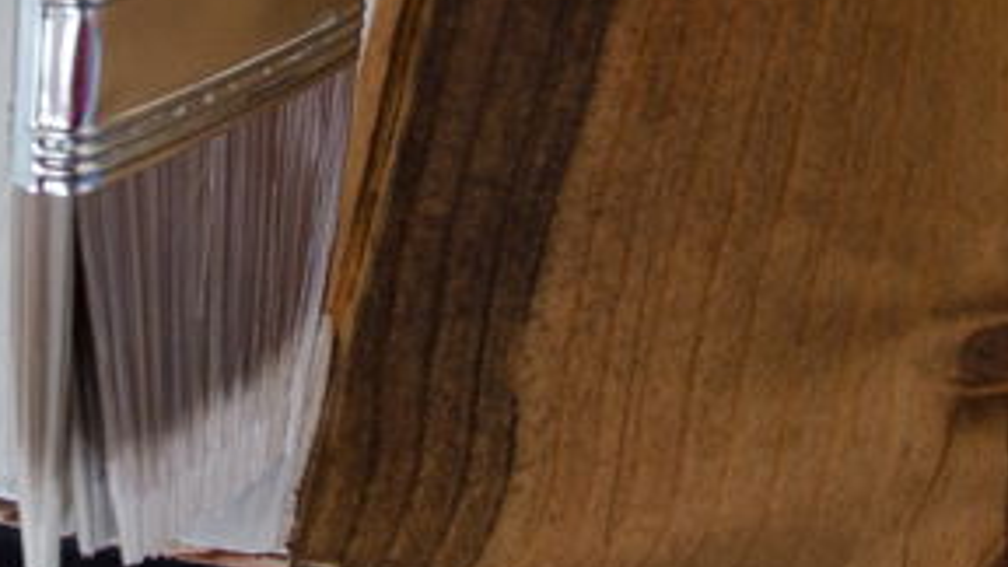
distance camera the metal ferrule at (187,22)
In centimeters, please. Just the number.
50.0

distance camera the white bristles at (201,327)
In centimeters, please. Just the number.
52.2

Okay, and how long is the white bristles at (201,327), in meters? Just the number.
0.073

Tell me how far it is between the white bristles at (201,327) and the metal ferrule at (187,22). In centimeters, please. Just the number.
5.0

